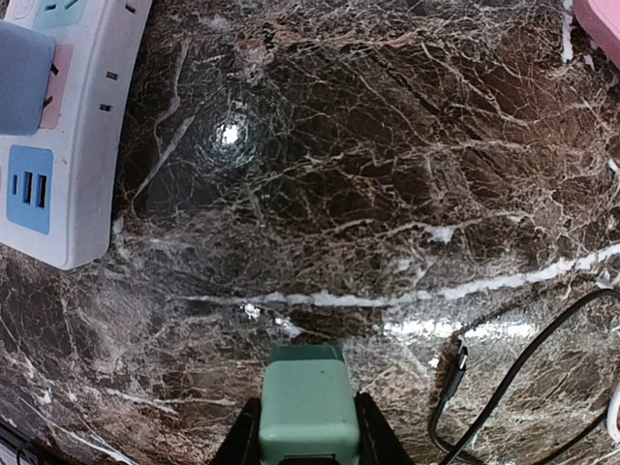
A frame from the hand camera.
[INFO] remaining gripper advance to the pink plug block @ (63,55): 1.9 in
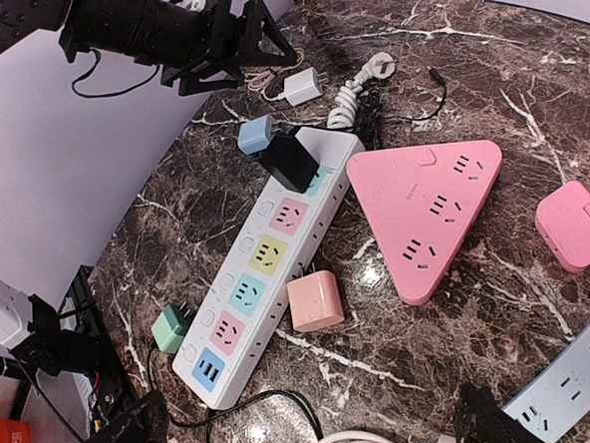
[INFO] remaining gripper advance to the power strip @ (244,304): 7.5 in
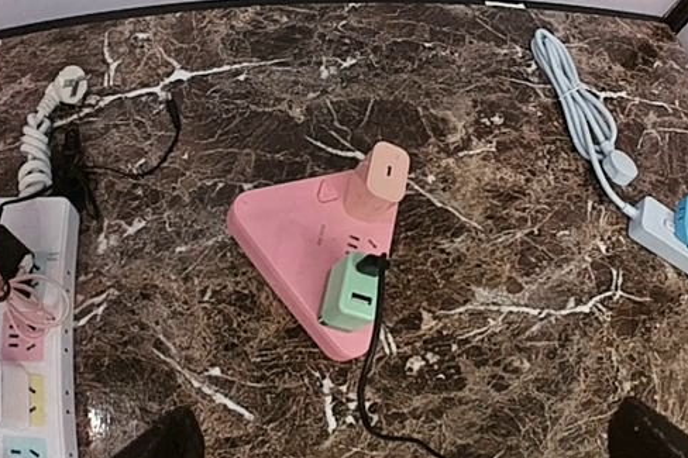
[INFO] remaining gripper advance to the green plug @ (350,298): 6.2 in
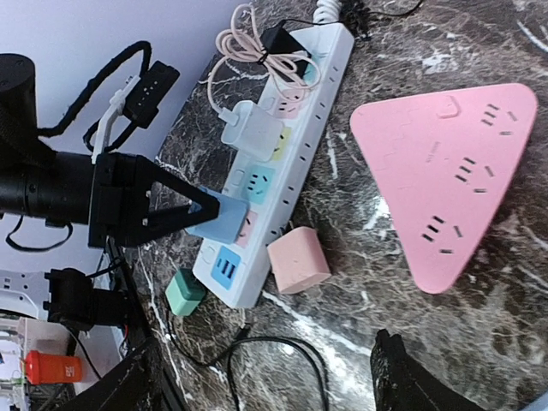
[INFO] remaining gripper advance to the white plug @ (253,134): 7.4 in
